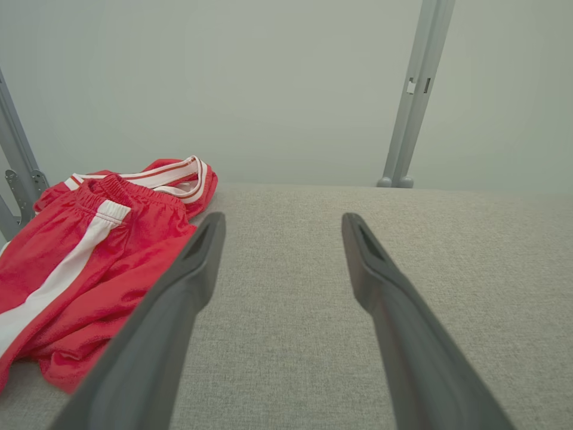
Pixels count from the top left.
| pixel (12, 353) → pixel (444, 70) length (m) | 0.824 |
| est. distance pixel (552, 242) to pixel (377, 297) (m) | 0.433 |
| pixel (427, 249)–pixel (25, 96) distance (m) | 0.884 |
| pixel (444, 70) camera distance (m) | 0.643 |
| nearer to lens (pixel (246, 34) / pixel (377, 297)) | pixel (377, 297) |
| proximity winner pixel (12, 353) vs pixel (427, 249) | pixel (12, 353) |
